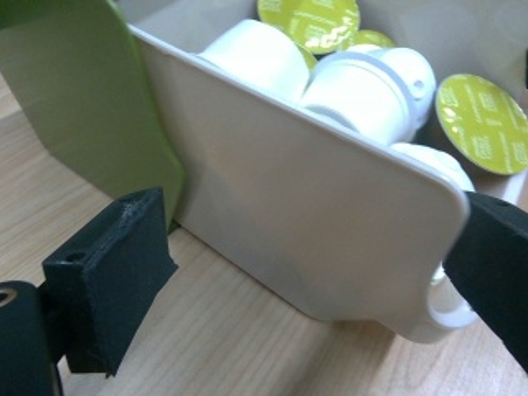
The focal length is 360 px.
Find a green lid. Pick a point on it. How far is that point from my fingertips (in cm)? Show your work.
Where the fingertips would meet: at (306, 218), depth ~ 11.2 cm
Green lid: at (485, 126), depth ~ 15.8 cm
Forward = object depth - fingertip depth = 15.8 - 11.2 = 4.6 cm
Right of the fingertips ~ 8.4 cm
Down from the fingertips ~ -3.8 cm
Distance = sqrt(forward**2 + right**2 + down**2) = sqrt(4.6**2 + 8.4**2 + (-3.8)**2) = 10.3 cm
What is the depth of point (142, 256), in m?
0.09
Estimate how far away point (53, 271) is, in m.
0.06
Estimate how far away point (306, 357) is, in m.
0.16
